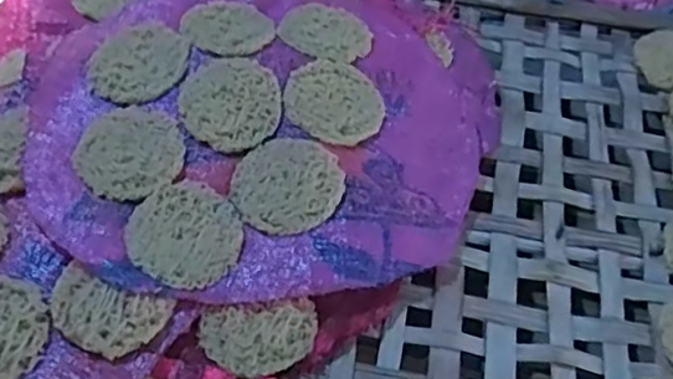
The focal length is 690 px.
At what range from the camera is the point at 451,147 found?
1.843 ft

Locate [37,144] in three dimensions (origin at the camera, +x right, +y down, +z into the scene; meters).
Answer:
(-0.226, -0.034, 0.520)

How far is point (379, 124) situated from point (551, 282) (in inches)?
7.06

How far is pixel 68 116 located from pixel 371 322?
28.1 centimetres

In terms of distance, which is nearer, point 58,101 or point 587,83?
point 58,101

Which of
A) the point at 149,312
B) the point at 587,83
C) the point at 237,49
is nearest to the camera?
the point at 149,312

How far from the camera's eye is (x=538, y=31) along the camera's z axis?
2.255 ft

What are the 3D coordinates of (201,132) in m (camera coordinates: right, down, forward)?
(-0.102, -0.043, 0.522)

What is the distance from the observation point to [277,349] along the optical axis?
0.450m

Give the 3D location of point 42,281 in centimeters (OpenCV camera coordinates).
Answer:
(-19.8, 6.2, 46.1)

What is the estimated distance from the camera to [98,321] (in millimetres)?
441

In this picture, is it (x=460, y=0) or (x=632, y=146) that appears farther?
(x=460, y=0)

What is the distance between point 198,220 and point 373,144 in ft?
0.495

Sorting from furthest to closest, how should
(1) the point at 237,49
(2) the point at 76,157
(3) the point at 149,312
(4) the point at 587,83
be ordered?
(4) the point at 587,83 → (1) the point at 237,49 → (2) the point at 76,157 → (3) the point at 149,312

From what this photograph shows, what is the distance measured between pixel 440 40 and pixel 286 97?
0.190 m

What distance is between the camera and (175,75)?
1.796ft

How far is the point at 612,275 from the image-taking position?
0.519 m

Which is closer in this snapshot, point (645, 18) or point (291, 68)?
point (291, 68)

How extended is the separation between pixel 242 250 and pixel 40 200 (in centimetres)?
15.0

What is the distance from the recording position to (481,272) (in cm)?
51.2

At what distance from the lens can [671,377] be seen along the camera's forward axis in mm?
466

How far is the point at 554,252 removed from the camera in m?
0.523

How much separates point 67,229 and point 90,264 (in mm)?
33
